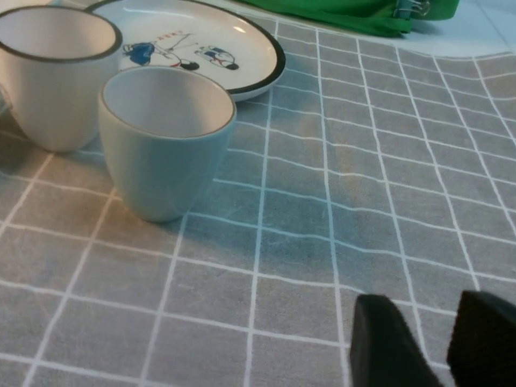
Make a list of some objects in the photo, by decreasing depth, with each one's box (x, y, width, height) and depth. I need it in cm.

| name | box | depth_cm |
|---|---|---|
| white plate | [86, 0, 199, 101] | 47.2 |
| white cup | [99, 66, 137, 156] | 31.3 |

